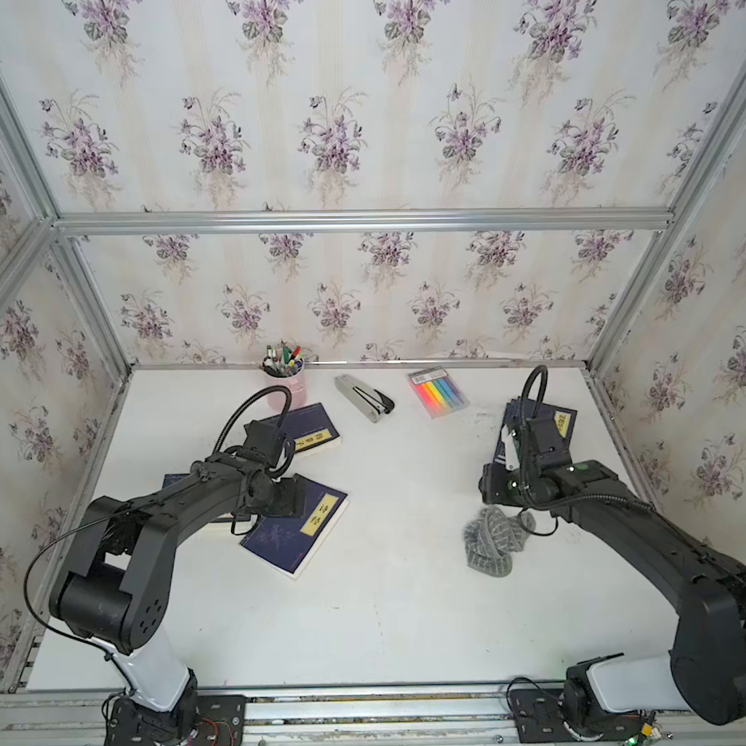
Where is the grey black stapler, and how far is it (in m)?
(372, 408), 1.121 m
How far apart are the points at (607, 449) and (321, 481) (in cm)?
63.5
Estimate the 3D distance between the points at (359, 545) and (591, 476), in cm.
45.1
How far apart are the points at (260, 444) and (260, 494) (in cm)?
8.9
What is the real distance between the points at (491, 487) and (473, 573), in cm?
19.6
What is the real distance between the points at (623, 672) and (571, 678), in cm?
11.5
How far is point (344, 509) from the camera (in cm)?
98.1
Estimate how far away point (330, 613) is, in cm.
85.6
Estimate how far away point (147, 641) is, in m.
0.496
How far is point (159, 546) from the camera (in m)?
0.478
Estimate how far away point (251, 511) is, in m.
0.874
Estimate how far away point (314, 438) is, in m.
1.074
